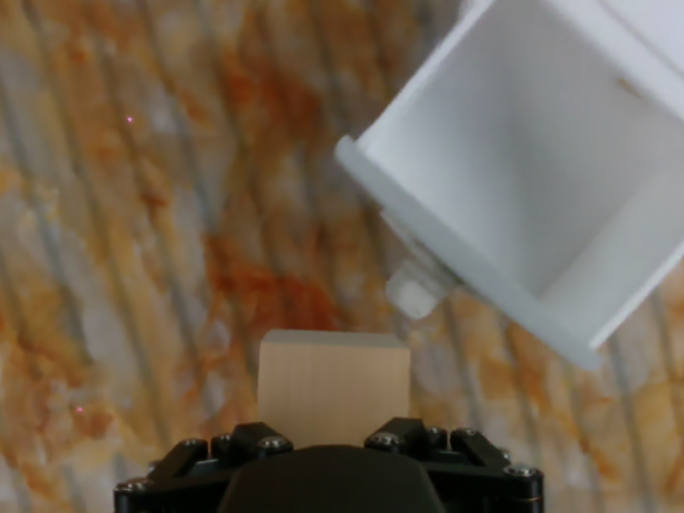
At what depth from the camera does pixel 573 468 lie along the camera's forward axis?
1.713 feet

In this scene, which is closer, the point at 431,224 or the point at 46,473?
the point at 431,224

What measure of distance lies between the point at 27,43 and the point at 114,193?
0.407 ft

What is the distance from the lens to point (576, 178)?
1.308ft

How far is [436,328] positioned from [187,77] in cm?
27.0

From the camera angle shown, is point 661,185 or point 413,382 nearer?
point 661,185

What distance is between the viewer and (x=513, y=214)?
401 mm

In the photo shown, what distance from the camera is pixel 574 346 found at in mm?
319

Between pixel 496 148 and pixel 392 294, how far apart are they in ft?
0.400

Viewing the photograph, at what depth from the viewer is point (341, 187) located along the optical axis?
49.4cm

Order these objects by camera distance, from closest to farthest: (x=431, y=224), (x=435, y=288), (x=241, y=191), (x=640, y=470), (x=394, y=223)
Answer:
(x=431, y=224), (x=435, y=288), (x=394, y=223), (x=241, y=191), (x=640, y=470)

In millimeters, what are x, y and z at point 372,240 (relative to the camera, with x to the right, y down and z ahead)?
(24, -13, 499)

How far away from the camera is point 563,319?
1.174 feet

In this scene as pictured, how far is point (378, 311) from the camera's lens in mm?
504

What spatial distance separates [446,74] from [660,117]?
0.130 m

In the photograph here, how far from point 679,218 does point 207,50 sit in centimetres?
33.7

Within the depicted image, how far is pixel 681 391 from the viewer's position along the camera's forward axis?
1.706 feet

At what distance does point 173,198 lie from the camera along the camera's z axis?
1.605ft

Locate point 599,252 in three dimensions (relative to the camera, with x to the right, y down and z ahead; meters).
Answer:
(0.152, -0.002, 0.383)

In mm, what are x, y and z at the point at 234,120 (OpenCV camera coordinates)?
(-81, -103, 486)

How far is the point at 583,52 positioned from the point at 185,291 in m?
0.321

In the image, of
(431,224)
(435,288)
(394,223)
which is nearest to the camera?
(431,224)

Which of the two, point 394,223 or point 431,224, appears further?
point 394,223
